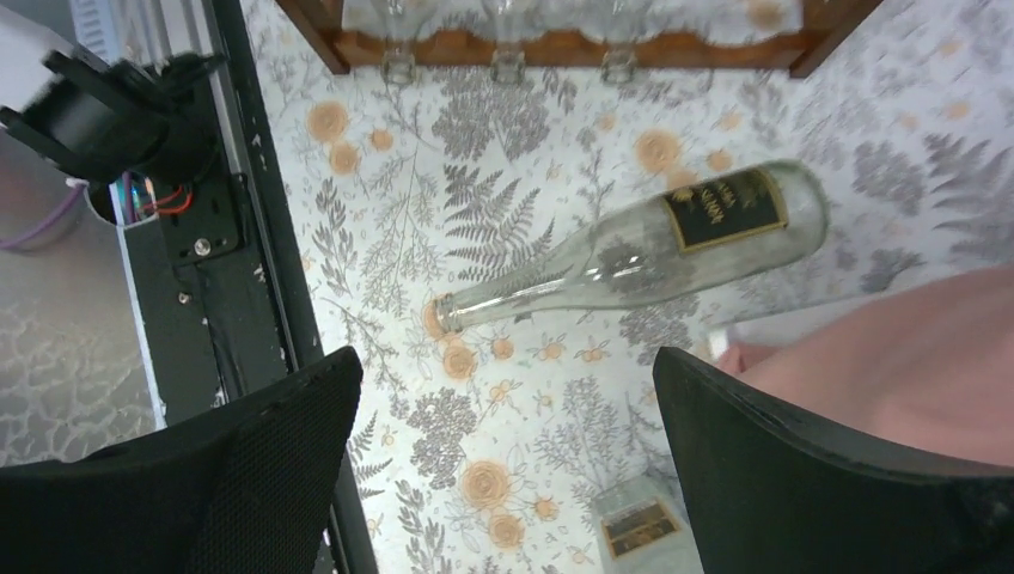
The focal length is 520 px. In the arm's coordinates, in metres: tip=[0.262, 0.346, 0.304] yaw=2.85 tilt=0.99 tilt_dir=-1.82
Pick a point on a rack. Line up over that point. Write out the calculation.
Rack: pixel (793, 53)
Where the gripper would land: (534, 353)
Error right in the picture ≈ 0.221 m
Error up in the picture ≈ 0.250 m
Picture right, in the arm's axes = (cos(yaw), sin(yaw)) = (cos(2.85), sin(2.85)) = (-0.958, 0.287)
Picture up, in the arm's axes = (-sin(yaw), cos(yaw)) = (-0.287, -0.958)
Move = error right × picture right + error up × picture up = 0.221 × (-0.958, 0.287) + 0.250 × (-0.287, -0.958) = (-0.283, -0.176) m
Target = tip + move = (0.262, 0.346) + (-0.283, -0.176) = (-0.021, 0.170) m
Distance to move = √((-0.283)² + (-0.176)²) = 0.333 m
Lined up already (within 0.02 m)? 0.333 ≥ 0.02, so no
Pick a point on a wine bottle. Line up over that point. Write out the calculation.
Wine bottle: pixel (727, 227)
Where the gripper would land: (534, 353)
Error right in the picture ≈ 0.146 m
Error up in the picture ≈ 0.092 m
Picture right, in the arm's axes = (cos(yaw), sin(yaw)) = (cos(2.85), sin(2.85)) = (-0.958, 0.287)
Picture up, in the arm's axes = (-sin(yaw), cos(yaw)) = (-0.287, -0.958)
Move = error right × picture right + error up × picture up = 0.146 × (-0.958, 0.287) + 0.092 × (-0.287, -0.958) = (-0.166, -0.046) m
Target = tip + move = (0.262, 0.346) + (-0.166, -0.046) = (0.096, 0.300) m
Distance to move = √((-0.166)² + (-0.046)²) = 0.172 m
Lined up already (within 0.02 m)? 0.172 ≥ 0.02, so no
